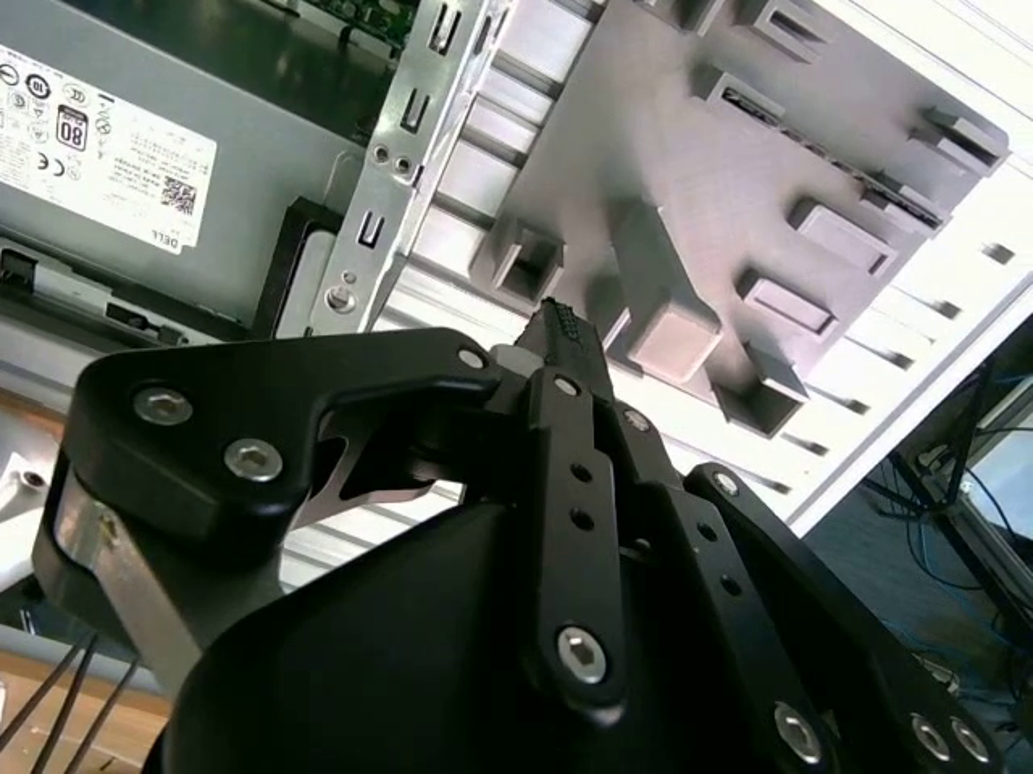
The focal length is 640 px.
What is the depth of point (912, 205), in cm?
31.6
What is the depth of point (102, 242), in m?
0.21
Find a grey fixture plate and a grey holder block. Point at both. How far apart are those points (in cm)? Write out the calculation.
Grey fixture plate: pixel (630, 136), depth ≈ 33.2 cm
Grey holder block: pixel (812, 218), depth ≈ 33.8 cm
Gap in the image plane ≈ 10.7 cm
Depth gap = 33.8 - 33.2 = 0.6 cm
Distance = sqrt(gap in the image plane^2 + depth gap^2) = sqrt(10.7^2 + 0.6^2) = 10.7 cm
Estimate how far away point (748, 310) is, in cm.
38.0
